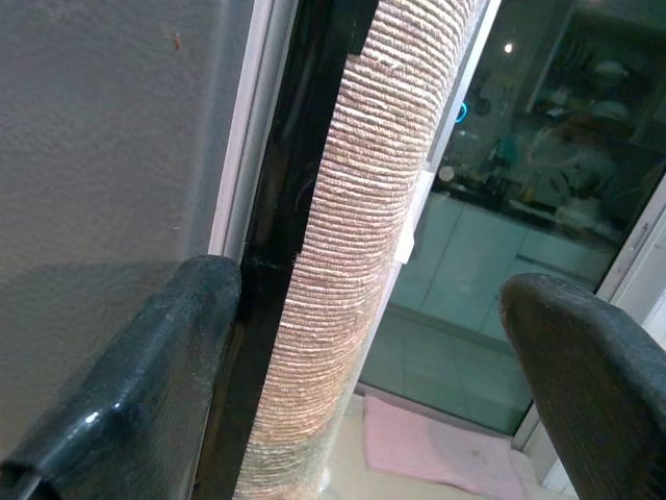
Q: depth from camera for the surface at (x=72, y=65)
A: 8.8 cm
